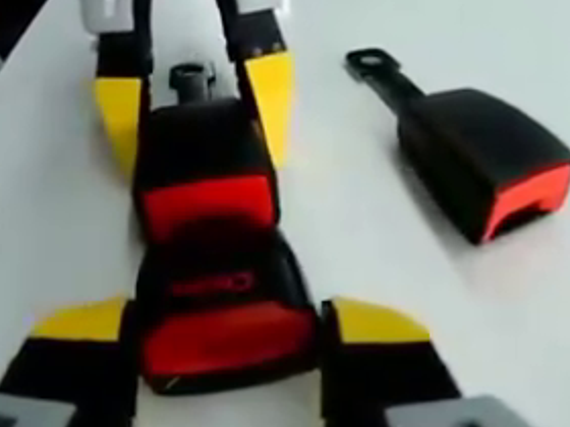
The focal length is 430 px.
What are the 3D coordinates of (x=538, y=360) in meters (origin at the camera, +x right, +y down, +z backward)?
(0.082, 0.052, -0.117)

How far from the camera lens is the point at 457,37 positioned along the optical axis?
0.28 metres

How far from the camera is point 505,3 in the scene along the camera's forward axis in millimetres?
328

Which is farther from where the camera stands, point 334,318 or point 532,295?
point 532,295

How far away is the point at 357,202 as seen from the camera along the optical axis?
172 mm

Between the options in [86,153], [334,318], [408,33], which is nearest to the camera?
[334,318]

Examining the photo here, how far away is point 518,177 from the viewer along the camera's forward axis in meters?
0.13

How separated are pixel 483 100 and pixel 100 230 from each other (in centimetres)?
17.1

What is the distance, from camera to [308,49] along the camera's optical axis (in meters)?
0.27

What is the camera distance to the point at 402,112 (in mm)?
182

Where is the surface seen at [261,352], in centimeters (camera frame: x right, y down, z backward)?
(-0.5, 3.7, -10.8)

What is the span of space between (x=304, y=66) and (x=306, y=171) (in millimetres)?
99

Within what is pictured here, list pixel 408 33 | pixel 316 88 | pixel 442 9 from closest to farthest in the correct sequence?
pixel 316 88, pixel 408 33, pixel 442 9

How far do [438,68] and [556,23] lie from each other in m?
0.17

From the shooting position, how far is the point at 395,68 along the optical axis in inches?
9.27

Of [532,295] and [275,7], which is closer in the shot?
[532,295]

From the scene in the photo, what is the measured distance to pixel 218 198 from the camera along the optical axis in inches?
5.51

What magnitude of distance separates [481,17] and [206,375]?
334mm

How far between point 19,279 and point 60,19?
1.110 feet

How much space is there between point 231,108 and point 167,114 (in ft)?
0.09

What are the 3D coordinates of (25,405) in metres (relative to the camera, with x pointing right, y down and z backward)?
(-0.042, 0.036, -0.060)

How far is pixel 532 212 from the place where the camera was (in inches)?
5.74

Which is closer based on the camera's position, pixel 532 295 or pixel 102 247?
pixel 532 295
